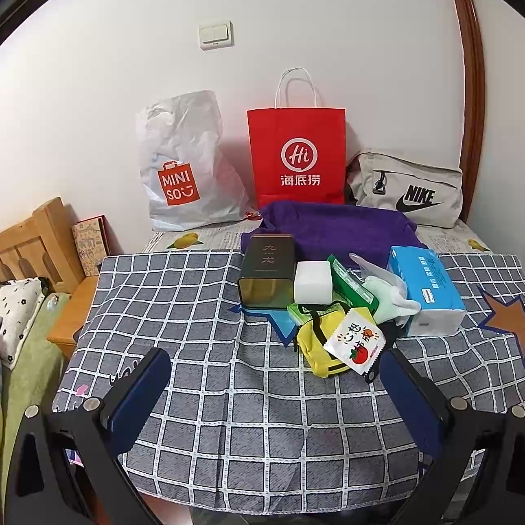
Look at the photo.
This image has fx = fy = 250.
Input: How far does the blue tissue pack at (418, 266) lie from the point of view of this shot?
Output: 34.4 cm.
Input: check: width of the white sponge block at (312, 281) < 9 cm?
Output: Yep.
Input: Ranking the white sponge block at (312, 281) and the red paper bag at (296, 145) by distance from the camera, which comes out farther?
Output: The red paper bag.
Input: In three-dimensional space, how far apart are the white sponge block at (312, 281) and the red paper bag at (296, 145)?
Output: 37.1 cm.
